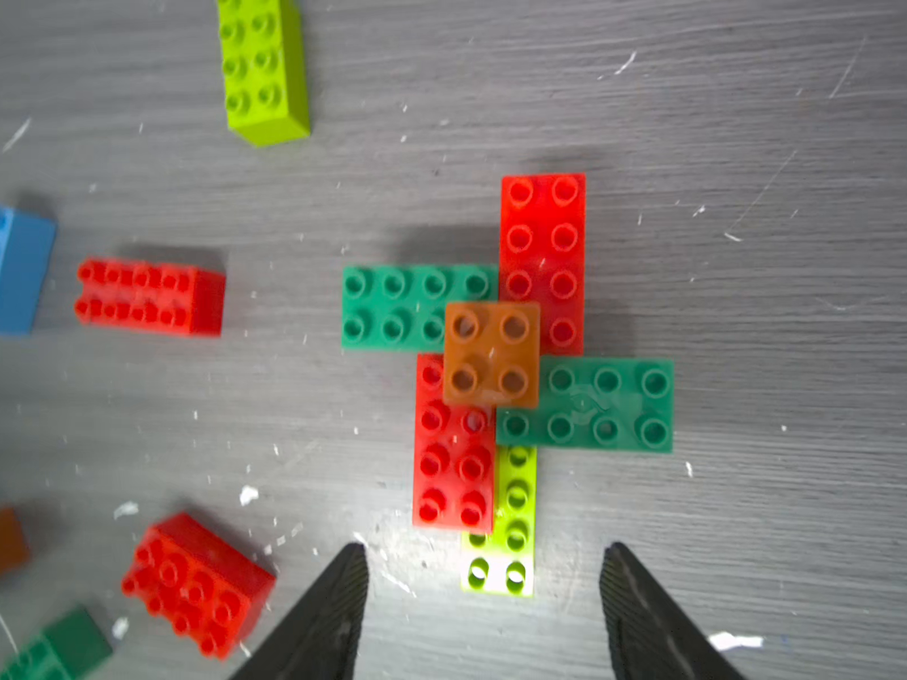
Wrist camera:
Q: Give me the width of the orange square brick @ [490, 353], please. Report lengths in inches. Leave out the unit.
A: 1.2
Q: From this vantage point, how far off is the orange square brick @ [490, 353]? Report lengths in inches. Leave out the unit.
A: 4.9
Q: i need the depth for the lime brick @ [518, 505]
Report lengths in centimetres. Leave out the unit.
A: 15.7
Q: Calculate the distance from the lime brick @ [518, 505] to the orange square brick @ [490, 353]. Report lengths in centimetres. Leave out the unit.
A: 6.9
